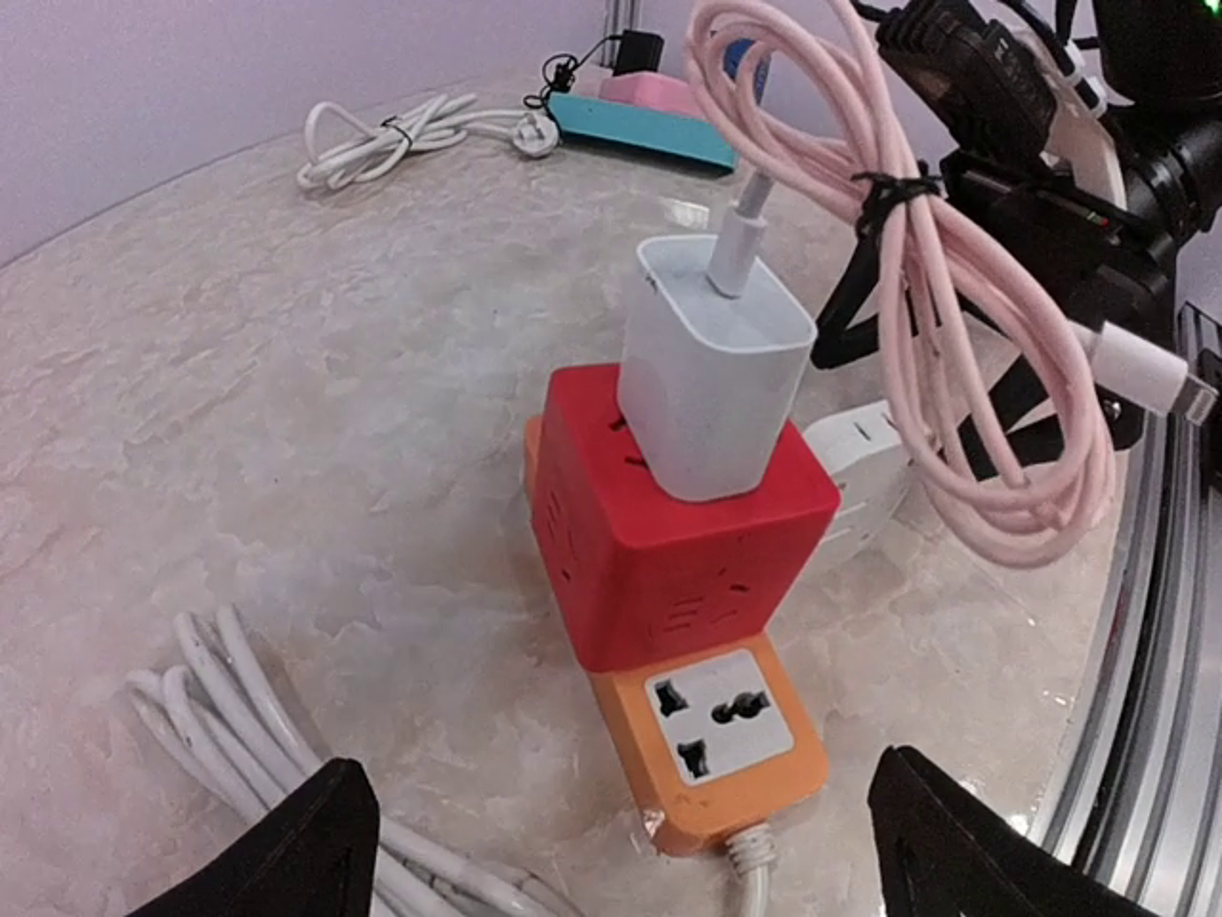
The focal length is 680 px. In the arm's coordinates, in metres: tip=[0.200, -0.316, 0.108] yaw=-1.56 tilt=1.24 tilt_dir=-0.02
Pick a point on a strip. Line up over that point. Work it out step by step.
Strip: at (718, 736)
Going straight down, the gripper lands at: (589, 887)
Error right in the image ≈ 0.033 m
Error up in the image ≈ 0.037 m
Image right, in the arm's axes = (cos(yaw), sin(yaw)) = (cos(-1.56), sin(-1.56)) = (0.011, -1.000)
Image up, in the arm's axes = (-sin(yaw), cos(yaw)) = (1.000, 0.011)
Move = error right · image right + error up · image up = 0.033 · (0.011, -1.000) + 0.037 · (1.000, 0.011) = (0.037, -0.033) m
Goal = tip + move = (0.200, -0.316) + (0.037, -0.033) = (0.237, -0.349) m
Length of the move = √(0.037² + (-0.033)²) = 0.050 m
Already lined up (within 0.02 m)? 0.050 ≥ 0.02, so no
